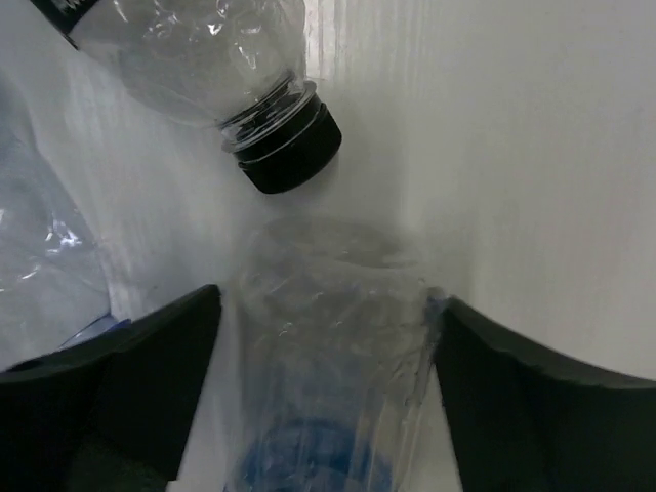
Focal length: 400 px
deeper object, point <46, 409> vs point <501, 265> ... Point <501, 265>.
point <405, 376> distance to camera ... 16.1 cm.
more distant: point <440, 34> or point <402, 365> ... Point <402, 365>.
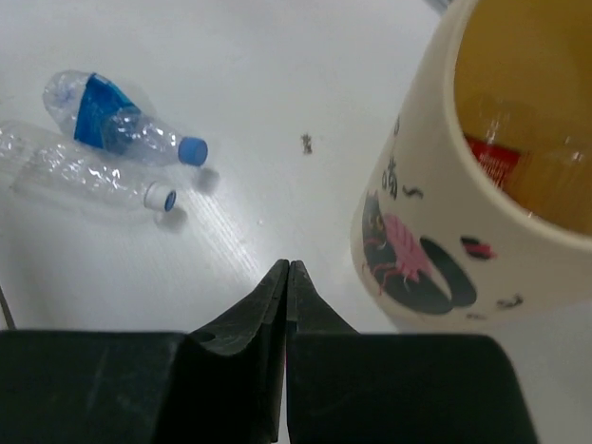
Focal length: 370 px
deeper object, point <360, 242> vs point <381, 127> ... Point <381, 127>.
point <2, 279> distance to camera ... 41.3 cm.
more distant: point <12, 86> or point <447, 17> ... Point <12, 86>.
